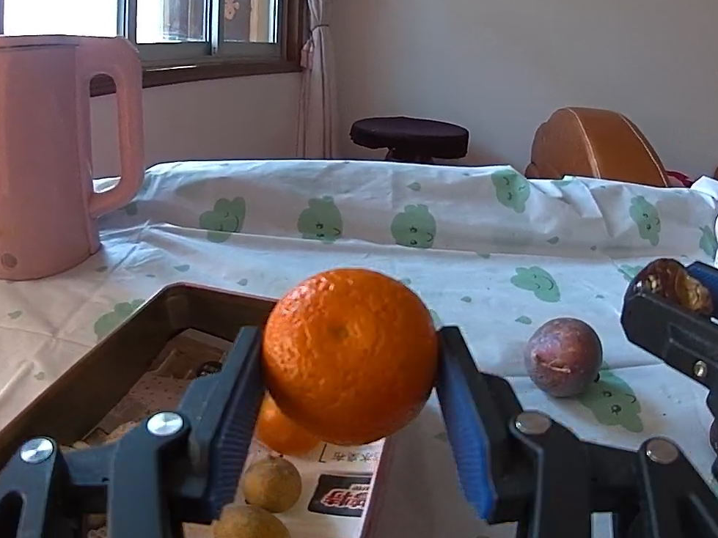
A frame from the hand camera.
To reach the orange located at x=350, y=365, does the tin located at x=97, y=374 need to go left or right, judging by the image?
Right.

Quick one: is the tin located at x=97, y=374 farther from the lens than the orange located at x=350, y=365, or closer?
Farther.

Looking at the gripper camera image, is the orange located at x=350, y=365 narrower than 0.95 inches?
No.

